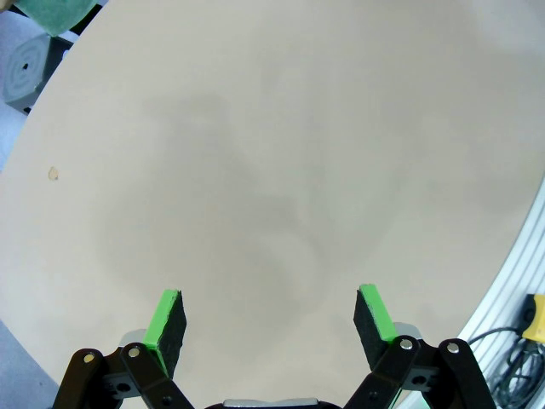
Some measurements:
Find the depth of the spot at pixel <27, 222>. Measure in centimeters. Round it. around 31 cm
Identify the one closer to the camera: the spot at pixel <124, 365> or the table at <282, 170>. the spot at pixel <124, 365>
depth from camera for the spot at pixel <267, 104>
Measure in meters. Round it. around 0.30 m
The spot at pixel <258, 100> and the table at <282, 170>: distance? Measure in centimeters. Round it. around 8 cm
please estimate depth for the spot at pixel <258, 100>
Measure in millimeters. around 298 mm
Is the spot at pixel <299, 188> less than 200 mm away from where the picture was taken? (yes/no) no
